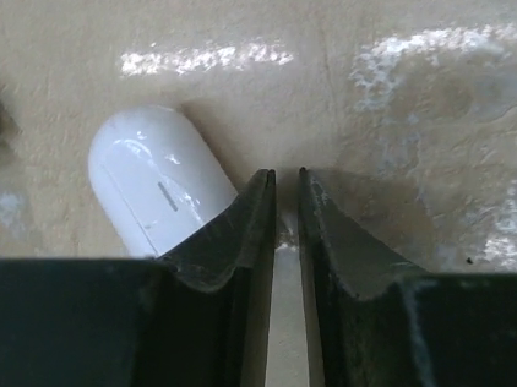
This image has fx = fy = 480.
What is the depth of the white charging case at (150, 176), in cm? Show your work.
True size ≈ 4.0 cm
Endpoints: (103, 208), (204, 141)
Size in the image = sqrt((204 - 103)^2 + (208 - 141)^2) = 121 px
Depth = focal length * true size / size in the image = 480 * 4.0 / 121 = 15.9 cm
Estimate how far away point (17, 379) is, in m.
0.03
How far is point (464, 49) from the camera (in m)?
0.14
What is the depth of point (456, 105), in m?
0.14
